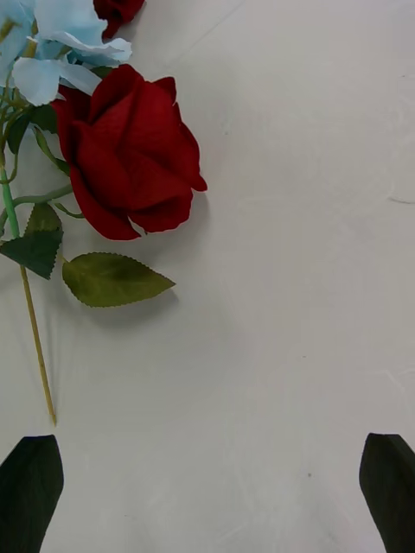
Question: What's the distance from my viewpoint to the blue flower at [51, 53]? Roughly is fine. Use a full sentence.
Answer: The camera is separated from the blue flower at [51, 53] by 17cm.

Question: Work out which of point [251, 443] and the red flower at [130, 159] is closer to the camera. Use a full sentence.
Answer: Between point [251, 443] and the red flower at [130, 159], the one closer to the camera is the red flower at [130, 159].

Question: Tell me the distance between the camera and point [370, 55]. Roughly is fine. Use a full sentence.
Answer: Looking through the camera, point [370, 55] is about 20cm away.

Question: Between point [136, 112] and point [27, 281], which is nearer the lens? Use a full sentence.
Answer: For point [27, 281] versus point [136, 112], closer to the camera is point [136, 112].

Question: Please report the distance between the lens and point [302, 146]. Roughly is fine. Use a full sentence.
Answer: From the look of it, point [302, 146] is 20cm from the camera.

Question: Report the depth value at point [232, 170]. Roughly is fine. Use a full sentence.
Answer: The range from the camera to point [232, 170] is 22cm.

